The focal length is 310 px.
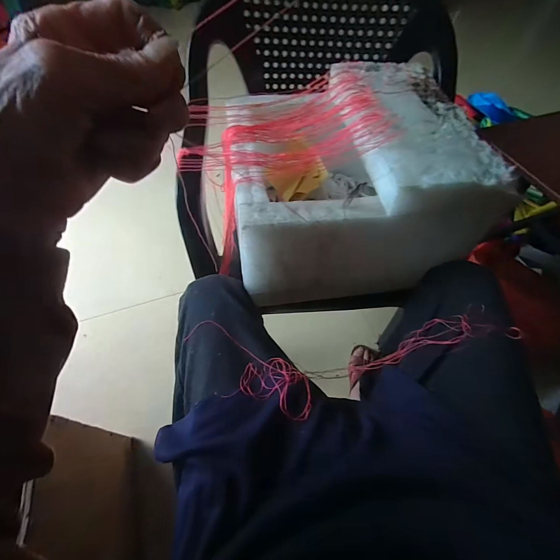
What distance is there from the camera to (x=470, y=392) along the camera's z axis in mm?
316

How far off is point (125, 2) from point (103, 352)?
79.6 cm

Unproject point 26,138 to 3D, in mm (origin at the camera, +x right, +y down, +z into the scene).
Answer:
(-101, -57, 122)

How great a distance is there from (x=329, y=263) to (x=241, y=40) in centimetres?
38.8

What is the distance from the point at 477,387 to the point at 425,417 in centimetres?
6.8

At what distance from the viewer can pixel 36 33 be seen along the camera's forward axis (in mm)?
129

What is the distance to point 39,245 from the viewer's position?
5.57 inches

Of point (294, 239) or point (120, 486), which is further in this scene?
point (120, 486)

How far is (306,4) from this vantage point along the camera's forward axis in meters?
0.49

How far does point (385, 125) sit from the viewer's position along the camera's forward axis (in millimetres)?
371

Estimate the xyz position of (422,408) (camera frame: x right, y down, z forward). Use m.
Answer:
(0.147, 0.133, 0.315)

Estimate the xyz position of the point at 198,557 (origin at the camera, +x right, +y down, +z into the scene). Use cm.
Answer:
(-6.4, 21.9, 24.2)

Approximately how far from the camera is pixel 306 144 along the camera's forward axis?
0.42 m

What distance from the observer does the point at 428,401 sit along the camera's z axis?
325mm

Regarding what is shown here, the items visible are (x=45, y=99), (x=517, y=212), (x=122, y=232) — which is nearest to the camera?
(x=45, y=99)

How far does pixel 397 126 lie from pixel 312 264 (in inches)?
7.83

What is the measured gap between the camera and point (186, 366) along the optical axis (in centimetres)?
35.2

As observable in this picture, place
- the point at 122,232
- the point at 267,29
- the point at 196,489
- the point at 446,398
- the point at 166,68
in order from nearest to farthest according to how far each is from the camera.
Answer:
the point at 166,68 → the point at 196,489 → the point at 446,398 → the point at 267,29 → the point at 122,232

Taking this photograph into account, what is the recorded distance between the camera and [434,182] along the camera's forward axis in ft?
1.09

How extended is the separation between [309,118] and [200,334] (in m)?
0.34

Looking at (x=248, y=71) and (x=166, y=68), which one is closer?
(x=166, y=68)

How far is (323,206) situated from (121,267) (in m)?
0.66

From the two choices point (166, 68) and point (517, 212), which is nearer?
point (166, 68)
